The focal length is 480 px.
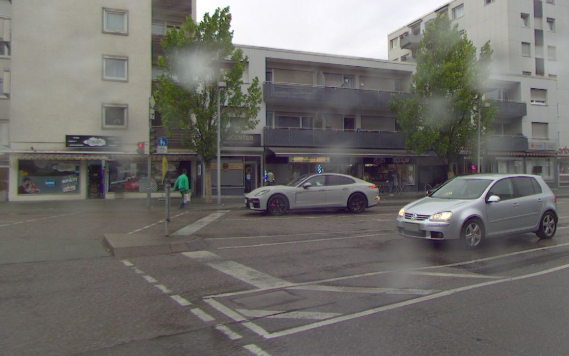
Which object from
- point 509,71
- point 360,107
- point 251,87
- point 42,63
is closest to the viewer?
point 251,87

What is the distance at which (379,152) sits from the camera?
103ft

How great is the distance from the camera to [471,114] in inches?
1181

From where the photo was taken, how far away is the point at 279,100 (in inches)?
1259

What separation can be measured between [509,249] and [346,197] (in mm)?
8861

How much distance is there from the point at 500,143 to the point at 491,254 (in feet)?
103

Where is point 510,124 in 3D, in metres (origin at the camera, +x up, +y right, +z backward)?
(4.30, 19.00, -38.97)

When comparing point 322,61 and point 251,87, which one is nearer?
point 251,87

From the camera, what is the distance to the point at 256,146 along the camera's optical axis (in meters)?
30.3

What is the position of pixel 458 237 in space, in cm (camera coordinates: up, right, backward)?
(-114, 345, -939)

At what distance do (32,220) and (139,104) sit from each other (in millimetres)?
16327

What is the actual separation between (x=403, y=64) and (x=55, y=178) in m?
23.8

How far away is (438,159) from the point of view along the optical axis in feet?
120

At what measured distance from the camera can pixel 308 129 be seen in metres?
31.2

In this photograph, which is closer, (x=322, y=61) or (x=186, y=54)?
(x=186, y=54)

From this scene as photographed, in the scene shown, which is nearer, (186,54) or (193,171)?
(186,54)

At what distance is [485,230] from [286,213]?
26.3ft

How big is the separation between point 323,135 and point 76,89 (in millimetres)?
14974

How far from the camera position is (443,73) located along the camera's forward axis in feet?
97.2

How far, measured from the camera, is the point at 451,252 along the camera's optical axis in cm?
913

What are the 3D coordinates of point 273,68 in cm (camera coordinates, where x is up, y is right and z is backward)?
(707, -65, -3221)

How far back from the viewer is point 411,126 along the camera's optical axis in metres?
31.9

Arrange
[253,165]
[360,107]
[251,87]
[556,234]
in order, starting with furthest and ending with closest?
[360,107] → [253,165] → [251,87] → [556,234]
